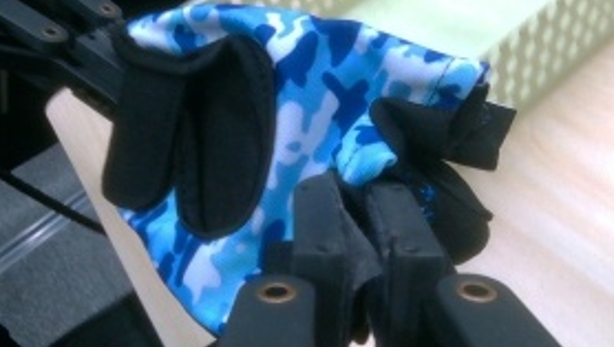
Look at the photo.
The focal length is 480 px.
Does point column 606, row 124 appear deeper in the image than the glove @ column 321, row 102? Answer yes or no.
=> yes
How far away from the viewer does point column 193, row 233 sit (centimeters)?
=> 15.0 cm from the camera.
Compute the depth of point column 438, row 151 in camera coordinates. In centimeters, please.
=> Close to 10.3 cm.
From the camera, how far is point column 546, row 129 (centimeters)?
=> 29.1 cm, roughly.
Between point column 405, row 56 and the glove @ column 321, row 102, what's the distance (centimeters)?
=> Just about 3.8 cm.
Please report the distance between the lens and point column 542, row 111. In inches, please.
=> Roughly 11.8 in from the viewpoint.
